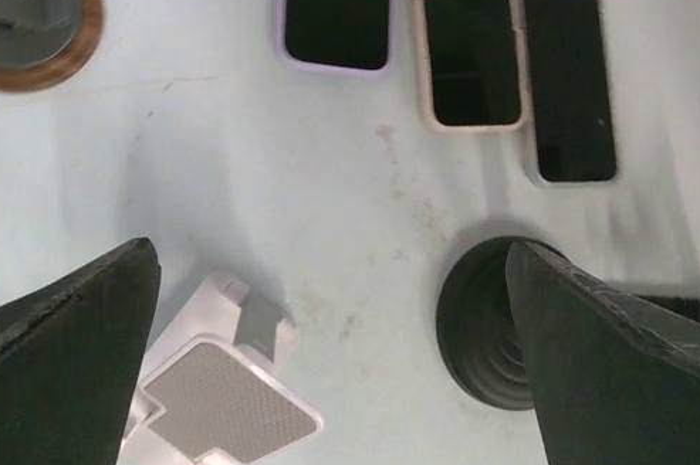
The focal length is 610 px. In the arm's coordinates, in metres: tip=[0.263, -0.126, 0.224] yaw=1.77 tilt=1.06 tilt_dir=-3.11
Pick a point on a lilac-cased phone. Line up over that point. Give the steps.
Lilac-cased phone: pixel (300, 64)
Going straight down, the gripper lands at: (222, 271)
Offset right in the image ≈ 0.043 m
Offset up in the image ≈ 0.125 m
Image right, in the arm's axes = (cos(yaw), sin(yaw)) = (cos(1.77), sin(1.77)) = (-0.198, 0.980)
Image up, in the arm's axes = (-sin(yaw), cos(yaw)) = (-0.980, -0.198)
Move = offset right * image right + offset up * image up = 0.043 * (-0.198, 0.980) + 0.125 * (-0.980, -0.198) = (-0.131, 0.017) m
Goal = tip + move = (0.263, -0.126) + (-0.131, 0.017) = (0.132, -0.109) m
Distance to move = sqrt((-0.131)^2 + 0.017^2) = 0.132 m
Lined up before moving (within 0.02 m)? 0.132 >= 0.02, so no
